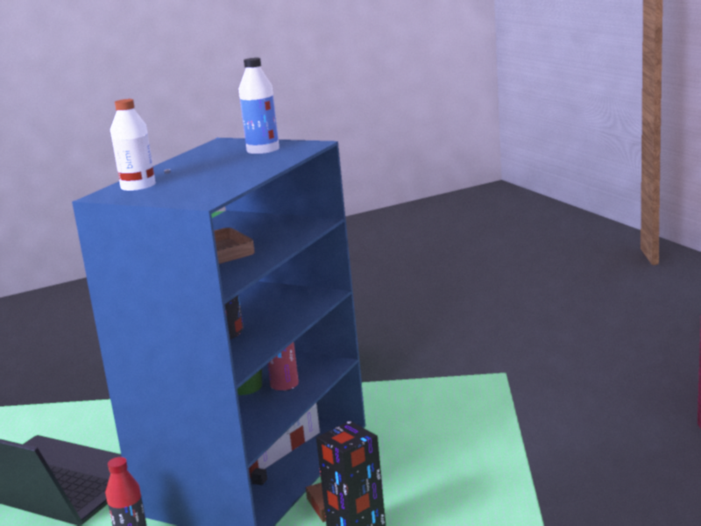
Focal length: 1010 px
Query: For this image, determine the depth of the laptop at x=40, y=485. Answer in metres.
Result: 1.75 m.
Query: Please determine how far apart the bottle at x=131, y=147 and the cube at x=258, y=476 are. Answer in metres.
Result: 0.65 m.
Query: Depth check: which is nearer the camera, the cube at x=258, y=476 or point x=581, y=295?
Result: The cube at x=258, y=476.
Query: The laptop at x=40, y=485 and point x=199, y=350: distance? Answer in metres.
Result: 0.42 m.
